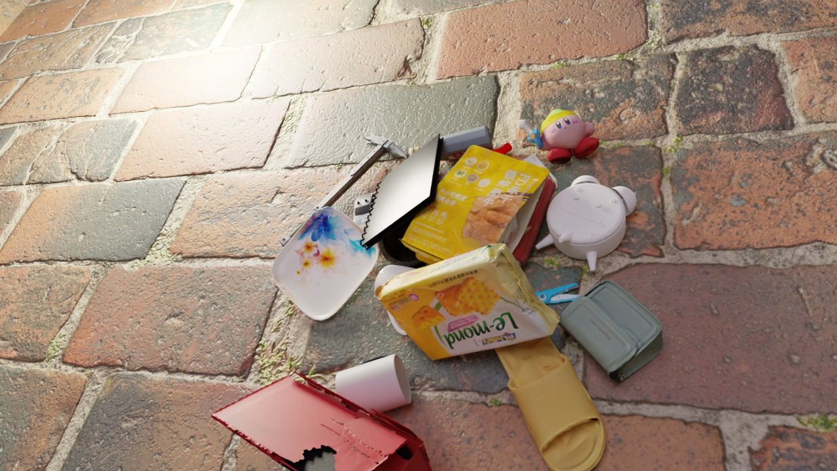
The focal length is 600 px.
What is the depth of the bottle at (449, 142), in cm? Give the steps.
Edge pixels: (409, 154), (490, 133)
Real size ≈ 16.6 cm
Size in the image = √((490 − 409)² + (154 − 133)²) = 84 px
Depth = focal length × real size ÷ size in the image = 600 × 16.6 ÷ 84 = 118.6 cm
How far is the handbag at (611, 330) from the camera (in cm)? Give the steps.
Edge pixels: (581, 295), (646, 364)
Real size ≈ 13.8 cm
Size in the image = √((646 − 581)² + (364 − 295)²) = 95 px
Depth = focal length × real size ÷ size in the image = 600 × 13.8 ÷ 95 = 87.2 cm
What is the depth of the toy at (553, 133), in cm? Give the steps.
Edge pixels: (529, 142), (591, 123)
Real size ≈ 12.2 cm
Size in the image = √((591 − 529)² + (142 − 123)²) = 65 px
Depth = focal length × real size ÷ size in the image = 600 × 12.2 ÷ 65 = 112.6 cm
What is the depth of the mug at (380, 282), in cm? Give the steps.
Edge pixels: (407, 266), (400, 334)
Real size ≈ 11.6 cm
Size in the image = √((407 − 400)² + (334 − 266)²) = 68 px
Depth = focal length × real size ÷ size in the image = 600 × 11.6 ÷ 68 = 102.4 cm
